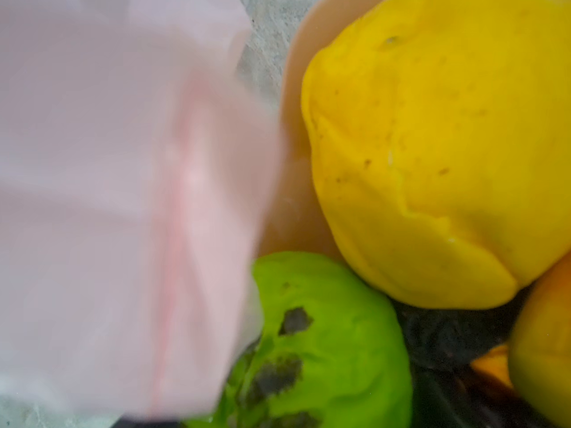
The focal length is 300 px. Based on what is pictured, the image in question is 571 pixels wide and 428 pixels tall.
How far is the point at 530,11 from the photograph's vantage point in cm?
5.4

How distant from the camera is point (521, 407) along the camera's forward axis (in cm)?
10.1

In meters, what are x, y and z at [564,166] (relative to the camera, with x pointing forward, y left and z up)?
(0.057, -0.056, 0.009)

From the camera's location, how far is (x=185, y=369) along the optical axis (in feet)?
0.296

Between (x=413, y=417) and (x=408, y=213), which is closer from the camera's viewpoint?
(x=408, y=213)

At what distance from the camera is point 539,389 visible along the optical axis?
0.238 ft

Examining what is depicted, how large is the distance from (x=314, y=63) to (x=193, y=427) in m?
0.094

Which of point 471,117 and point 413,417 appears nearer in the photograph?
point 471,117

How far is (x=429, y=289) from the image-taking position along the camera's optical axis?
71mm

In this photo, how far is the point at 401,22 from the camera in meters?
0.063

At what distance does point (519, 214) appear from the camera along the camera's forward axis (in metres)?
0.058

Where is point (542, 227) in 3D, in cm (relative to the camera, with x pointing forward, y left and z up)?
(6.1, -5.5, -0.3)

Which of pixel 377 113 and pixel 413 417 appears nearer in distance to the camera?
pixel 377 113

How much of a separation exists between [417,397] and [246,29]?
6.89 inches

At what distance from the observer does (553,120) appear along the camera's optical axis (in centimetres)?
5.4

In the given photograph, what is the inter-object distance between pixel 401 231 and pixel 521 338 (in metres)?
0.049

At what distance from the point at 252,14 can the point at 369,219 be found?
144 millimetres

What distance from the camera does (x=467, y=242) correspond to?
0.060 metres

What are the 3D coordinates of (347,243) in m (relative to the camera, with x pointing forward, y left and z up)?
(0.075, -0.016, -0.007)

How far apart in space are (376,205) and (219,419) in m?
0.062

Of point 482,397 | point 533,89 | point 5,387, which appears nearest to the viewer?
point 533,89

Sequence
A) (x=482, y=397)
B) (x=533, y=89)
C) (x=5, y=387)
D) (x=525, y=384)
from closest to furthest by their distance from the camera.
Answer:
1. (x=533, y=89)
2. (x=525, y=384)
3. (x=482, y=397)
4. (x=5, y=387)

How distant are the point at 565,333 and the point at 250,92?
0.514ft
